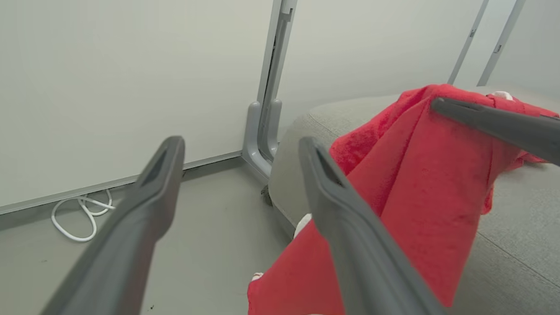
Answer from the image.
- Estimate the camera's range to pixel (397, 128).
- 227mm
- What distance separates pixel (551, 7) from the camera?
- 1147mm
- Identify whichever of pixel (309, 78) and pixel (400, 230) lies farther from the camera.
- Pixel (309, 78)
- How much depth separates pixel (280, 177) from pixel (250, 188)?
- 244mm
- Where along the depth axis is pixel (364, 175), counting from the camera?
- 241mm
